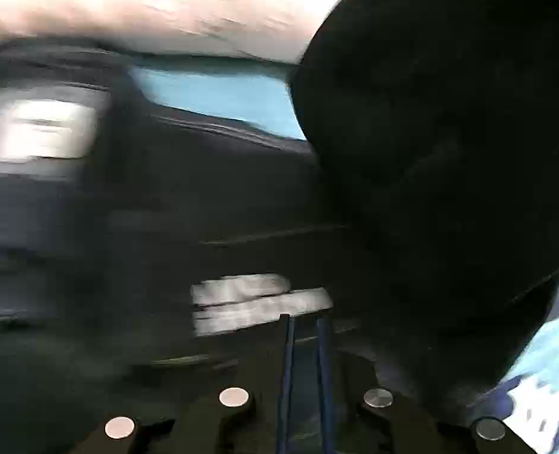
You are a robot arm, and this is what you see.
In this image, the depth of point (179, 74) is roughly 31 centimeters.
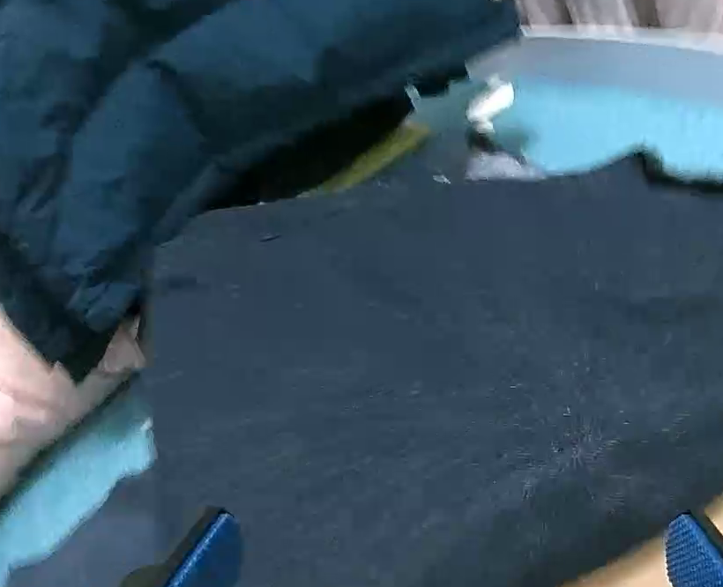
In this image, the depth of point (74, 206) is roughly 40 centimeters.
